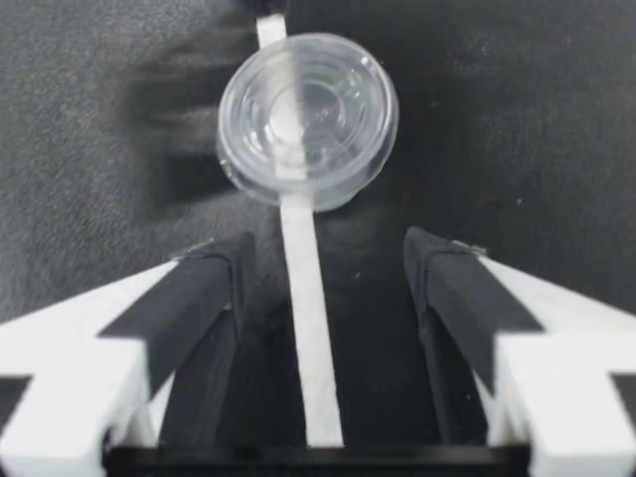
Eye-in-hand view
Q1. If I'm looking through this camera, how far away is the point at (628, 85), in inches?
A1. approx. 7.2 inches

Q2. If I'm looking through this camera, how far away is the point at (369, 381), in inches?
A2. approx. 6.4 inches

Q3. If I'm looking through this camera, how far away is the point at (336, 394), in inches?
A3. approx. 6.4 inches

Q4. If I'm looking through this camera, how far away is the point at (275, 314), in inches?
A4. approx. 6.8 inches

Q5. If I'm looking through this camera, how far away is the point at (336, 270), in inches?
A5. approx. 6.9 inches

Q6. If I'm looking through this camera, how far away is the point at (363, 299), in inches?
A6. approx. 6.7 inches

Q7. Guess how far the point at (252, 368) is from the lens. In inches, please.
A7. approx. 6.6 inches

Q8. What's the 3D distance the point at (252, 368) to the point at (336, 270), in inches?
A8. approx. 1.4 inches

